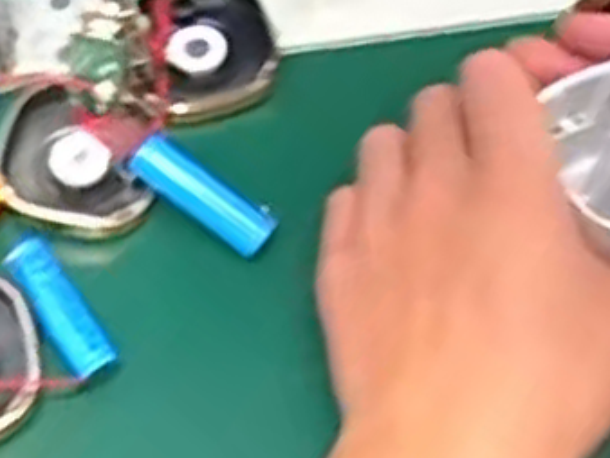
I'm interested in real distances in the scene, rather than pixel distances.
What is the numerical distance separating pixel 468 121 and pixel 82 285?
5.19 inches

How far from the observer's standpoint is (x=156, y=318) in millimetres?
401

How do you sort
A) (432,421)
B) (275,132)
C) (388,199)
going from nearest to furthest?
(432,421)
(388,199)
(275,132)

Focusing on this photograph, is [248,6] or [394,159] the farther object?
[248,6]

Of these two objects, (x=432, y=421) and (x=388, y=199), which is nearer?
(x=432, y=421)

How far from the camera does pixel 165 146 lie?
0.404 meters

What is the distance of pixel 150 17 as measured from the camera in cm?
43.9

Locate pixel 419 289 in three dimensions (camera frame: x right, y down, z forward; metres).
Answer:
(0.031, 0.016, 0.351)

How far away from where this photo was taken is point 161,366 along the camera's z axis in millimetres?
400

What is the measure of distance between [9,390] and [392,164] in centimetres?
13.3

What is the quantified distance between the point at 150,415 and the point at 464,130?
132mm

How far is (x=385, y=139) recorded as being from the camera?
0.400m

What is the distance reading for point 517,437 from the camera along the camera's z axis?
0.333 metres

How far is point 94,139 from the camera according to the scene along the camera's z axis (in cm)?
41.9

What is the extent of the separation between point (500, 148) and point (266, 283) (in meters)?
0.094

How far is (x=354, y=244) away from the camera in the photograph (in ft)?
1.221

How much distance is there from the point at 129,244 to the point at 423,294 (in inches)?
4.10

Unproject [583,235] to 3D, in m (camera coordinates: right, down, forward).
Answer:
(0.077, 0.001, 0.357)

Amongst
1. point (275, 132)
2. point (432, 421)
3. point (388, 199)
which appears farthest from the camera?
point (275, 132)

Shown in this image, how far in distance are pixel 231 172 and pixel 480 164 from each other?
93mm

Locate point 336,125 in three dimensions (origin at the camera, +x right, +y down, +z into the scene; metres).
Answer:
(0.011, -0.036, 0.437)

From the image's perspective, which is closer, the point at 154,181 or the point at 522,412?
the point at 522,412

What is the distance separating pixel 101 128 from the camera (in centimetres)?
42.5
